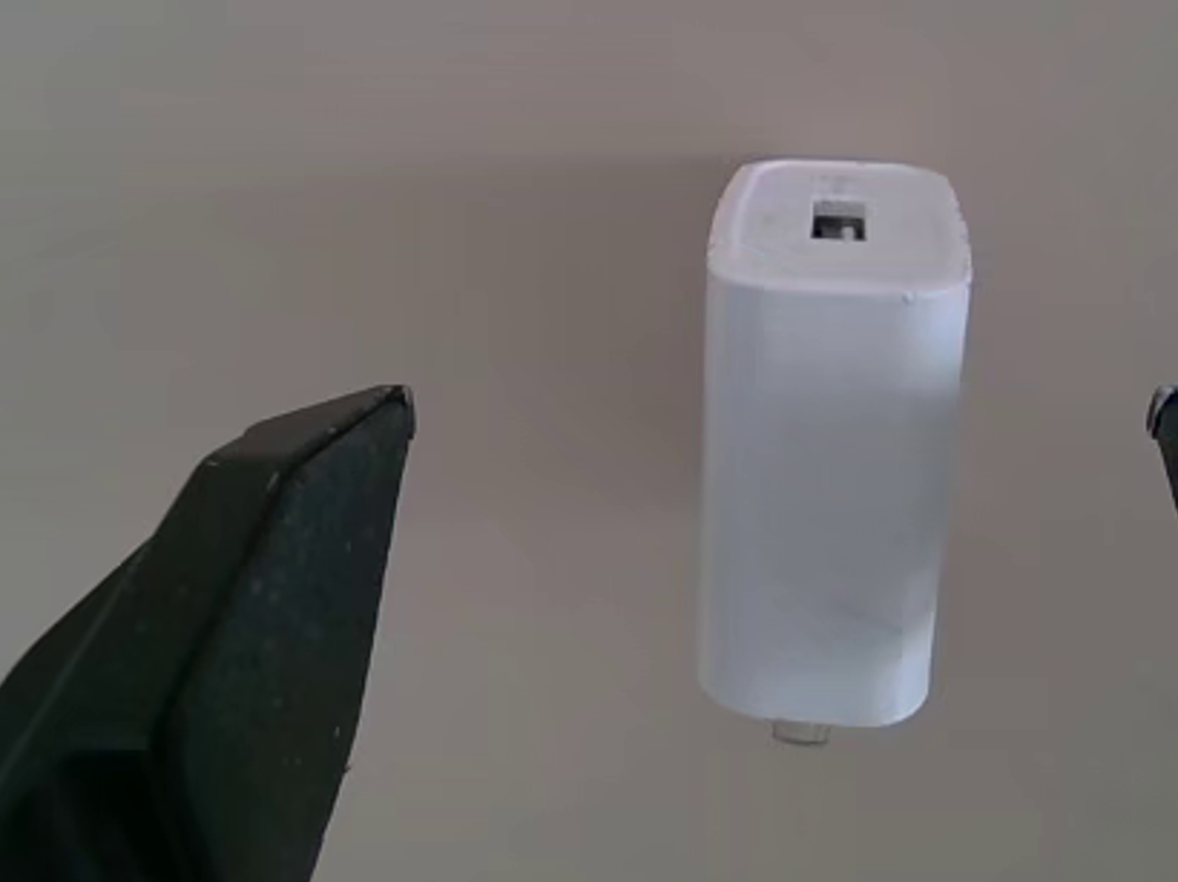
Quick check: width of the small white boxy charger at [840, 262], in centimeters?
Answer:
Maybe 2.3 cm.
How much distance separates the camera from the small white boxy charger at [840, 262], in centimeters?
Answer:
That's 10.7 cm.
